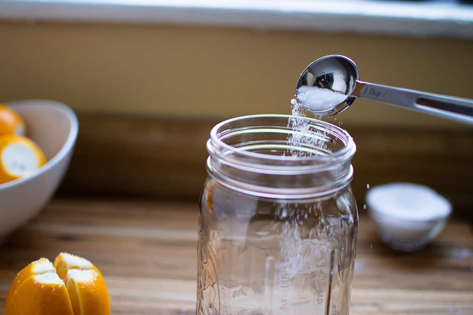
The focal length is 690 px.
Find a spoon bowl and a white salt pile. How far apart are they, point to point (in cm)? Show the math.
Spoon bowl: pixel (331, 80), depth ~ 42.1 cm
White salt pile: pixel (407, 201), depth ~ 61.7 cm
Gap across the image ~ 12.9 cm
Depth gap = 61.7 - 42.1 = 19.6 cm
Straight-line distance = sqrt(gap across the image**2 + depth gap**2) = sqrt(12.9**2 + 19.6**2) = 23.5 cm
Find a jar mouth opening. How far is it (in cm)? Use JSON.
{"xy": [286, 130], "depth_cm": 44.4}
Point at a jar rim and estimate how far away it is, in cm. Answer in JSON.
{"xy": [279, 166], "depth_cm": 37.8}
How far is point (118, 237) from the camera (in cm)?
57.6
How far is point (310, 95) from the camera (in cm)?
42.3
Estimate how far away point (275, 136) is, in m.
0.447
